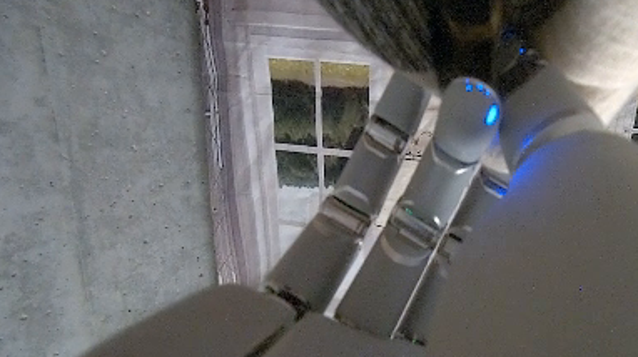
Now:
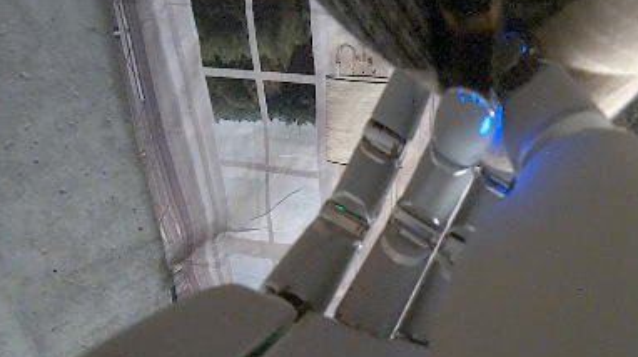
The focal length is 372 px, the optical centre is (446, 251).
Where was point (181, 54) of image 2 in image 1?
[258, 131]
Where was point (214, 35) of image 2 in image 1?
[287, 118]
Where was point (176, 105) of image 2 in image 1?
[247, 172]
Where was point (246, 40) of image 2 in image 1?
[313, 123]
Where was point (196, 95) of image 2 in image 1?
[265, 165]
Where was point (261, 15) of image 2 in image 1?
[327, 104]
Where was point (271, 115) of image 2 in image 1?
[327, 183]
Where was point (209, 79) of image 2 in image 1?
[278, 152]
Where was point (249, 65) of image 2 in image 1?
[313, 143]
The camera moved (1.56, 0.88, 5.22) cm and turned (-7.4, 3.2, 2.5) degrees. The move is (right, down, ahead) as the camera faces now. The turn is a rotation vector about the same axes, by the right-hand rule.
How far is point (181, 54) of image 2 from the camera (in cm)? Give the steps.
In image 1: (258, 131)
Lens distortion: small, but non-square pixels can throw off triangulation
Depth by eye ≈ 52.8 cm
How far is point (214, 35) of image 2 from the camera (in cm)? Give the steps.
In image 1: (287, 118)
Lens distortion: small, but non-square pixels can throw off triangulation
Depth by eye ≈ 51.3 cm
